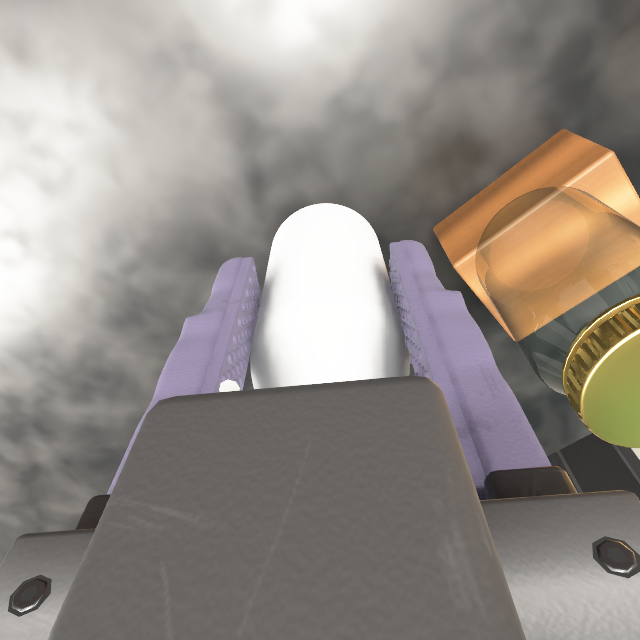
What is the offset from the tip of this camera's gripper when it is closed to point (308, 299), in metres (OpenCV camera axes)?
(-0.004, 0.011, -0.033)

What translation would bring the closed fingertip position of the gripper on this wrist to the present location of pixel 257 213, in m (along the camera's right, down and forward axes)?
(-0.035, -0.042, 0.101)

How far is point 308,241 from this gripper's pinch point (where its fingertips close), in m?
0.012

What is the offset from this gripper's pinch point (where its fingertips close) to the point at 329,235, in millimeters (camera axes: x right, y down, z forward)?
(2, -13, 5)

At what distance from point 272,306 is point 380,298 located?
0.104 feet

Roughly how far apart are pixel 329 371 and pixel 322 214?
93 mm

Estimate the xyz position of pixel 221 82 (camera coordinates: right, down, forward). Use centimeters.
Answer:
(-4.7, -11.4, 23.4)

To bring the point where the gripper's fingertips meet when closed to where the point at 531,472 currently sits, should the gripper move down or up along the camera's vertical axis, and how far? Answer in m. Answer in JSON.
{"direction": "down", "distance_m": 0.040}

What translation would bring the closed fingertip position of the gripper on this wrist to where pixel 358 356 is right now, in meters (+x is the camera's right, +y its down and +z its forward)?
(0.008, 0.026, -0.047)

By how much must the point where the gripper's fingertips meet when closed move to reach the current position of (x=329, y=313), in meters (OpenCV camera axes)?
(0.001, 0.015, -0.039)

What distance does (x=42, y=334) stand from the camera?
0.309 m

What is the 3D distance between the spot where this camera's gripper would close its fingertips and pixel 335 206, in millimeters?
45

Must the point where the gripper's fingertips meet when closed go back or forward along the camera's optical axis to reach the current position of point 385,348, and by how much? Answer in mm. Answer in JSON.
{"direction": "back", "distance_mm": 40}

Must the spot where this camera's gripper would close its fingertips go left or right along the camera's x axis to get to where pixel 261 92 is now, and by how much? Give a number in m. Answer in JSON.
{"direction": "left", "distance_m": 0.029}

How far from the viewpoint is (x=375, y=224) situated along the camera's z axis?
272 mm

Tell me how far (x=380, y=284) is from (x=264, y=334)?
0.042 m

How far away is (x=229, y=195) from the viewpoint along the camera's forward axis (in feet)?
0.863

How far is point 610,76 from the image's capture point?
23.4cm

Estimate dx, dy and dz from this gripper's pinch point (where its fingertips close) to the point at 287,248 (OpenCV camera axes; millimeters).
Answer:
(-13, -9, 7)

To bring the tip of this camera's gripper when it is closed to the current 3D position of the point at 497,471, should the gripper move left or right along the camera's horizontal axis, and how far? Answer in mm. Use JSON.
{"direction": "right", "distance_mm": 26}
